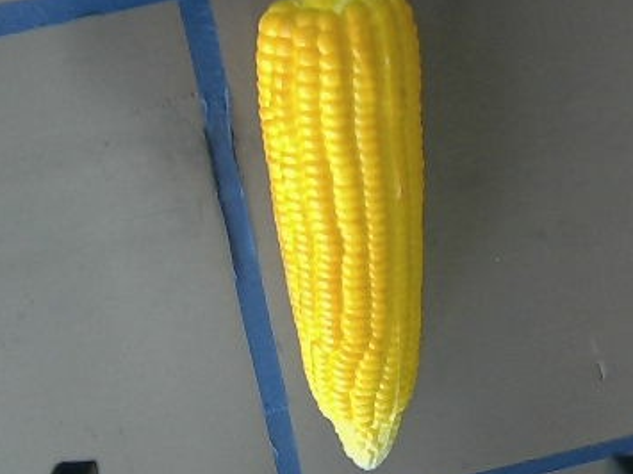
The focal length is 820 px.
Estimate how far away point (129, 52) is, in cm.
27.0
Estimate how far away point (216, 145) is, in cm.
28.8
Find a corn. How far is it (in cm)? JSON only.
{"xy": [337, 45], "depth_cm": 23.5}
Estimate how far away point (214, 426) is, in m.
0.333
